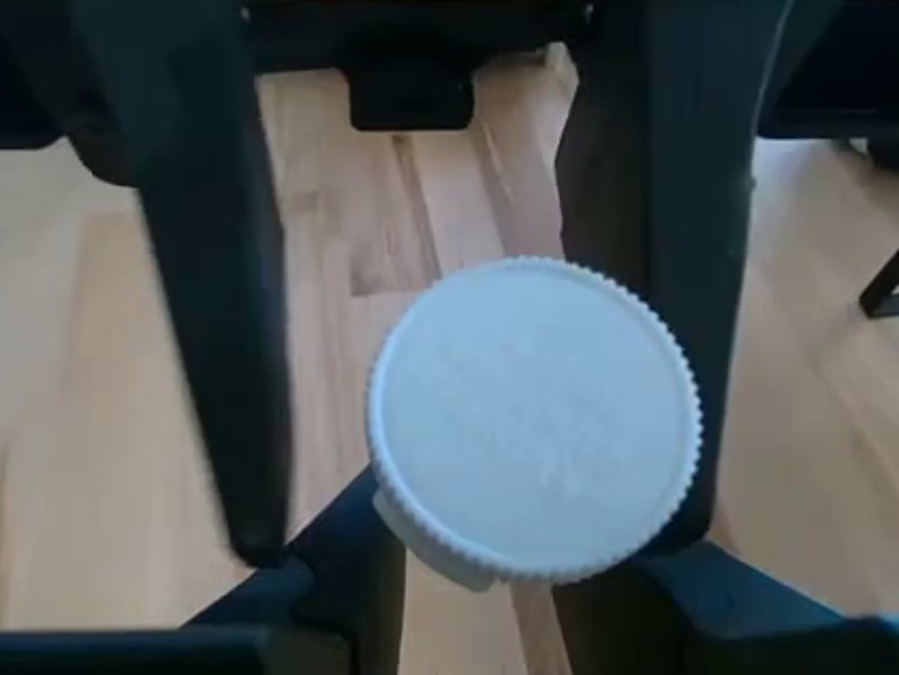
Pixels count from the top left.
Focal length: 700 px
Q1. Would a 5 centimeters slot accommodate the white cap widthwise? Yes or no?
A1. Yes

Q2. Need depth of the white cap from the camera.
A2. 6.0 centimeters

